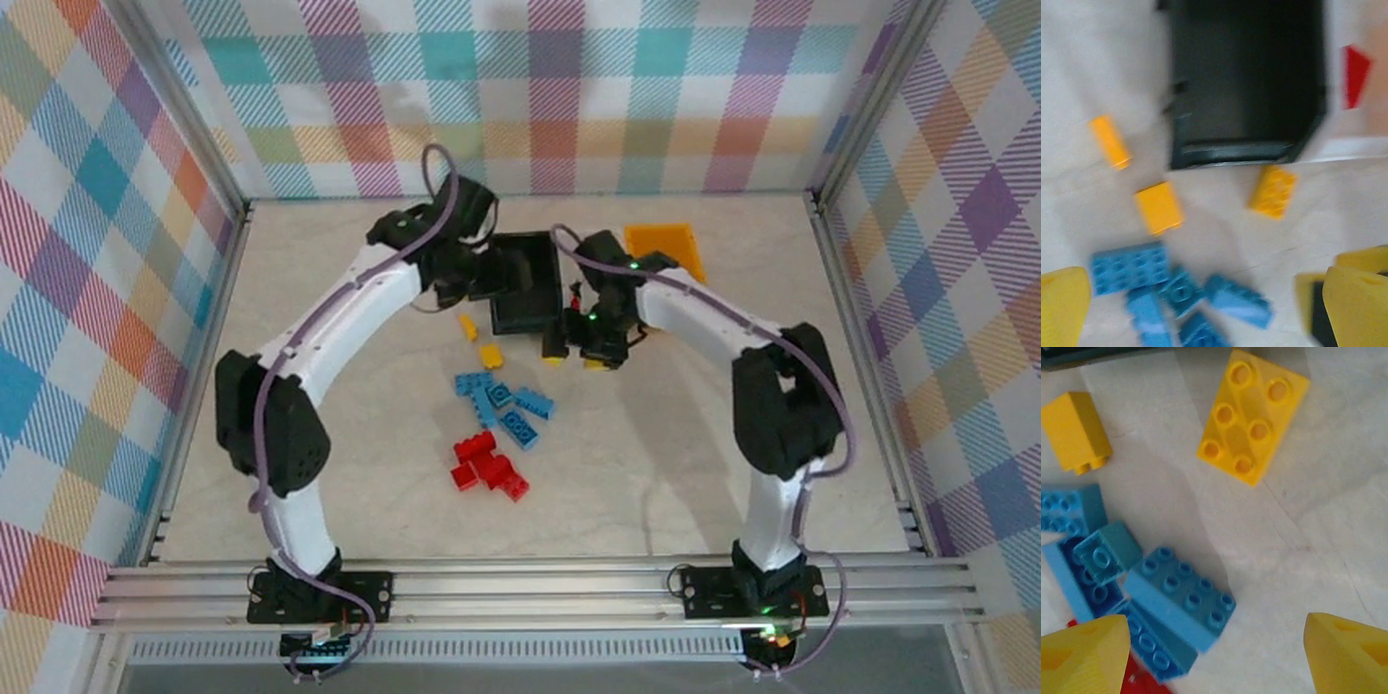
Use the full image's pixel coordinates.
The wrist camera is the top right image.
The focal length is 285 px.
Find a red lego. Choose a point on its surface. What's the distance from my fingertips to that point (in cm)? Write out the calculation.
Where the fingertips would meet: pixel (1207, 281), depth ≈ 9.3 cm
Red lego: pixel (1355, 65), depth ≈ 25.8 cm
Forward = object depth − fingertip depth = 25.8 − 9.3 = 16.5 cm
Right of the fingertips ≈ 13.8 cm
Down from the fingertips ≈ -13.5 cm
Straight-line distance = √(forward² + right² + down²) = √(16.5² + 13.8² + (-13.5)²) = 25.4 cm
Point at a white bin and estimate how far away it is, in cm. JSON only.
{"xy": [1354, 147], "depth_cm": 27.2}
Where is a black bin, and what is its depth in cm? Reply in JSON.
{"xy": [1245, 80], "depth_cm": 27.4}
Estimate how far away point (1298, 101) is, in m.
0.244
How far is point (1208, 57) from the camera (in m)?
0.263
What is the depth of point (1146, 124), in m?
0.255
